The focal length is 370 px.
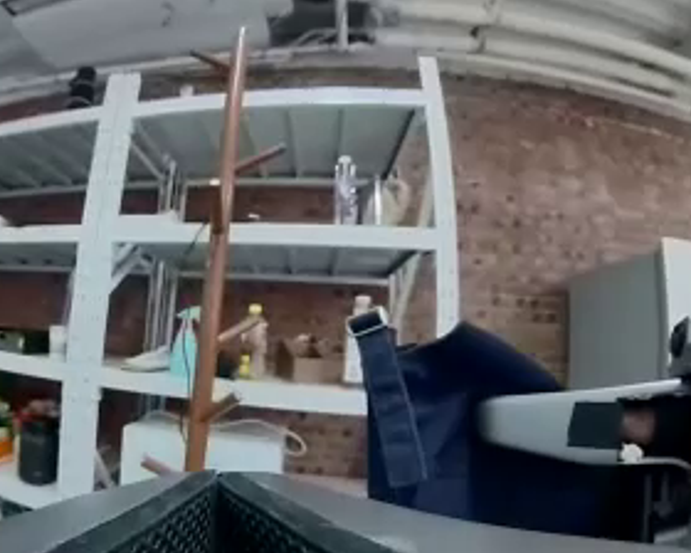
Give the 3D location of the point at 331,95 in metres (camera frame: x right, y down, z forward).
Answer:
(-0.017, -0.522, 1.052)

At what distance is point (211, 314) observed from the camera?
0.519m

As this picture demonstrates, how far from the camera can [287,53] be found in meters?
1.624

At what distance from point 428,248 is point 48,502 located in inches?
50.85

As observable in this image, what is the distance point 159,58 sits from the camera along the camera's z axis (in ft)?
5.266

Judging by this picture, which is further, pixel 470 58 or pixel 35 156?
pixel 470 58

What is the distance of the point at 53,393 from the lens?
1315mm

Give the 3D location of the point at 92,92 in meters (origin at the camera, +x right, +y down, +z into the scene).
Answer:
(-0.868, -0.706, 1.072)

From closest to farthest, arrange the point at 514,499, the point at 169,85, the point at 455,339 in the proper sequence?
the point at 514,499, the point at 455,339, the point at 169,85

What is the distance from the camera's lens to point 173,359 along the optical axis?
92.5cm

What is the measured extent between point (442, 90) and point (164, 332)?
177.9cm

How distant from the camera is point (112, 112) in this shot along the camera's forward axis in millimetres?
973

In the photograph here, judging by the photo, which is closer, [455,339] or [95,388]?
[455,339]

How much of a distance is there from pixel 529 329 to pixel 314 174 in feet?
3.801

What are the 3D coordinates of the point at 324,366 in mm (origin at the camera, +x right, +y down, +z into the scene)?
(-51, 247, 1030)

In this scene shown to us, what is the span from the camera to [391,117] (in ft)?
3.872

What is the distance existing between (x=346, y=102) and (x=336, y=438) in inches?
49.22

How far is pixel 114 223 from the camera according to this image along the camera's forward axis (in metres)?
0.913

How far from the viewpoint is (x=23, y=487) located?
2.453ft

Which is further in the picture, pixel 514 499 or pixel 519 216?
pixel 519 216

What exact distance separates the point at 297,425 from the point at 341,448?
0.681 ft

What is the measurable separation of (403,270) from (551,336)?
2.577 feet

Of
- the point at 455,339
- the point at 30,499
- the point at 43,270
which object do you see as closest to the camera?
the point at 455,339
